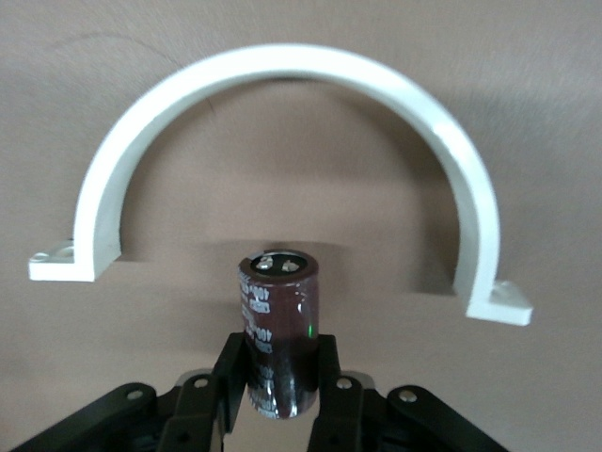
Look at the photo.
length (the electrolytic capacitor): 65mm.
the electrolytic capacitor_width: 27mm.
